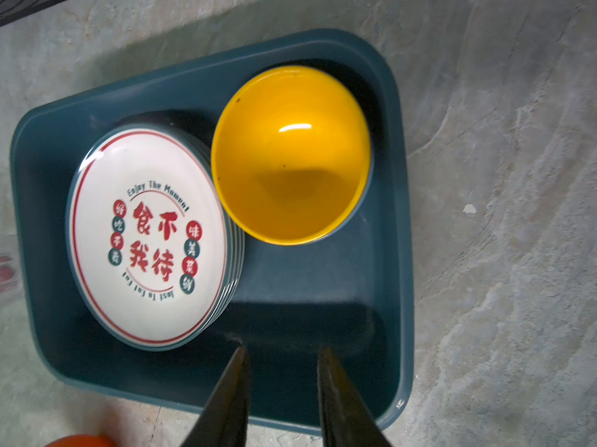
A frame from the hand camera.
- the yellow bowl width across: 10.7 centimeters
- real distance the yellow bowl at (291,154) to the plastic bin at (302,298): 12.5 centimeters
